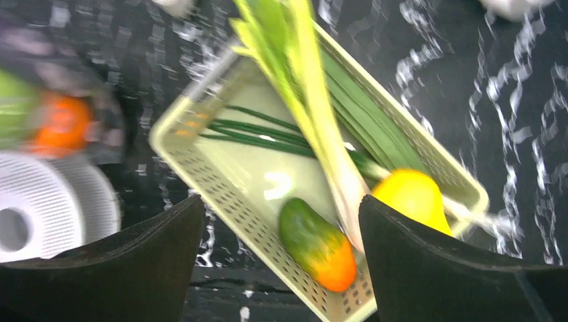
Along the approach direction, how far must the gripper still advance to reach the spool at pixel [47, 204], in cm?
Roughly 10.8 centimetres.
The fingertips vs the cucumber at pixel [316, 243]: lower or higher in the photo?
The fingertips are higher in the photo.
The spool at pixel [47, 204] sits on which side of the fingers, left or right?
Should be left.
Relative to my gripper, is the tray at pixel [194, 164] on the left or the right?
Going by the photo, left.
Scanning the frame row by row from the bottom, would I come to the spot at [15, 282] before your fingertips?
Yes.
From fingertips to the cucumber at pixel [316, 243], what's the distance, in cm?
Something like 19.1 centimetres.
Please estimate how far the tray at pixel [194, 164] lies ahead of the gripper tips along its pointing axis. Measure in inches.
5.6 inches along the approach axis.
